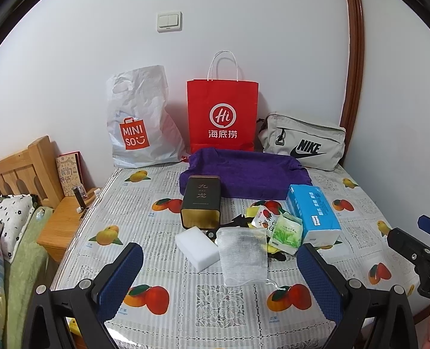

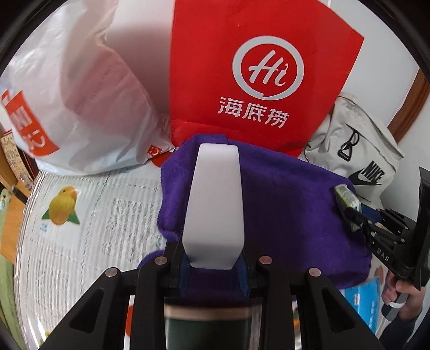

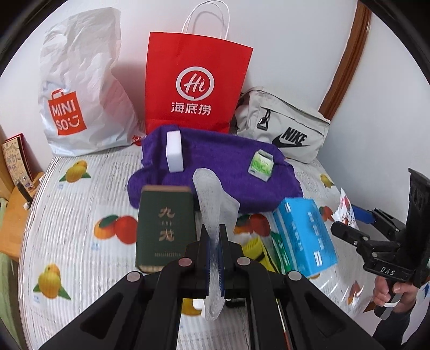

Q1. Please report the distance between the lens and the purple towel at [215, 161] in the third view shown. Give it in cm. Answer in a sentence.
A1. From the lens, the purple towel at [215, 161] in the third view shown is about 39.3cm away.

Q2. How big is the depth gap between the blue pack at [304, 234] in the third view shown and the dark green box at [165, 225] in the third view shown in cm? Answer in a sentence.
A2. Along the depth axis, the blue pack at [304, 234] in the third view shown lies beyond the dark green box at [165, 225] in the third view shown by 4.9cm.

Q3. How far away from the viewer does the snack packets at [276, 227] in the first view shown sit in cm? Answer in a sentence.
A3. Looking through the camera, the snack packets at [276, 227] in the first view shown is about 31.4cm away.

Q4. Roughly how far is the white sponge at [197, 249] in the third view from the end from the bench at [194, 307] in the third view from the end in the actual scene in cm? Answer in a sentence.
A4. The 3D distance between the white sponge at [197, 249] in the third view from the end and the bench at [194, 307] in the third view from the end comes to 10.4cm.

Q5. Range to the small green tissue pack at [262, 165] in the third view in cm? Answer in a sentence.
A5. The small green tissue pack at [262, 165] in the third view is at a depth of 38.9cm.

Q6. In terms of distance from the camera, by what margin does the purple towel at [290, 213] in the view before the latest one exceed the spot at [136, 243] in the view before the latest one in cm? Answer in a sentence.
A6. The extra depth of the purple towel at [290, 213] in the view before the latest one over the spot at [136, 243] in the view before the latest one is 5.5cm.

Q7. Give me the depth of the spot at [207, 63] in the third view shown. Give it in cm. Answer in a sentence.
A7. The spot at [207, 63] in the third view shown has a depth from the camera of 28.2cm.

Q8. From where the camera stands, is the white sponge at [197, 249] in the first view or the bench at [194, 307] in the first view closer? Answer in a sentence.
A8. Of the white sponge at [197, 249] in the first view and the bench at [194, 307] in the first view, the lower depth value goes to the bench.

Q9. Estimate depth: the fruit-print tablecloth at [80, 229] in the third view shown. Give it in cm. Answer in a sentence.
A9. The distance between the camera and the fruit-print tablecloth at [80, 229] in the third view shown comes out to 21.4cm.

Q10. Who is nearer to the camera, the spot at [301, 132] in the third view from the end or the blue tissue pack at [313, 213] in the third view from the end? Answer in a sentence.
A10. Weighing the spot at [301, 132] in the third view from the end against the blue tissue pack at [313, 213] in the third view from the end for camera distance, the nearer is the blue tissue pack at [313, 213] in the third view from the end.

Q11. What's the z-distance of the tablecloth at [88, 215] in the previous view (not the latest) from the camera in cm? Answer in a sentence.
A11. The z-distance from the camera to the tablecloth at [88, 215] in the previous view (not the latest) is 17.7cm.

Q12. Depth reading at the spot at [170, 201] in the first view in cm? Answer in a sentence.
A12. The z-distance from the camera to the spot at [170, 201] in the first view is 46.2cm.

